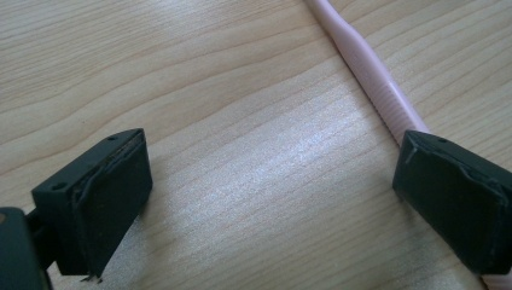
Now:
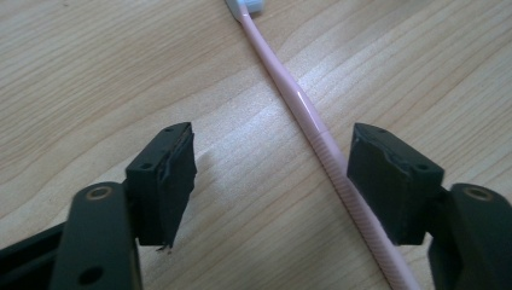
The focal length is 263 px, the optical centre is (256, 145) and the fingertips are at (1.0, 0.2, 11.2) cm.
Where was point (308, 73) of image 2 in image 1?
[382, 29]
